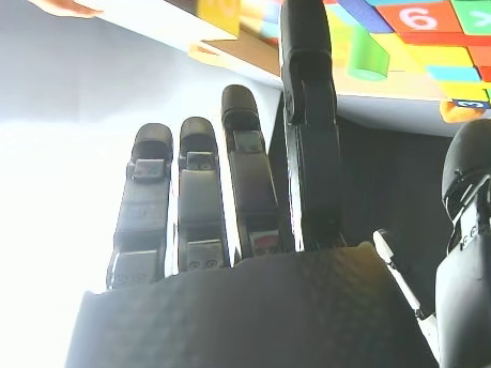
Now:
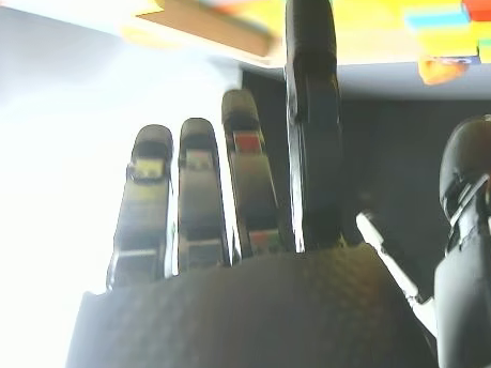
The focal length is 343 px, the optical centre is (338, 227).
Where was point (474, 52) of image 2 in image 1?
[485, 99]
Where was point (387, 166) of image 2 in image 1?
[404, 195]
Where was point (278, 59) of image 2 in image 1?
hidden
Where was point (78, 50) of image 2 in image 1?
[148, 63]
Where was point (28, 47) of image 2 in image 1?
[108, 56]
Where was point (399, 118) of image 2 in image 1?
[419, 151]
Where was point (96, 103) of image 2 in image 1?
[155, 109]
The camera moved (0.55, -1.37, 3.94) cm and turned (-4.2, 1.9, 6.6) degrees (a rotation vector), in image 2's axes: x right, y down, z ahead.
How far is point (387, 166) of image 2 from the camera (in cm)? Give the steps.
Same point in image 1: (404, 195)
Lens distortion: small
Corrected for the turn = (404, 195) rotated by (4.2, -1.9, -6.6) degrees = (387, 163)
Shift in y = 163 − 166 = -3 px, too small to triangulate
Depth ≈ 69.8 cm
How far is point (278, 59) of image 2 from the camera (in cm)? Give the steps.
Same point in image 1: hidden, so can't triangulate
Depth ≈ 31.1 cm
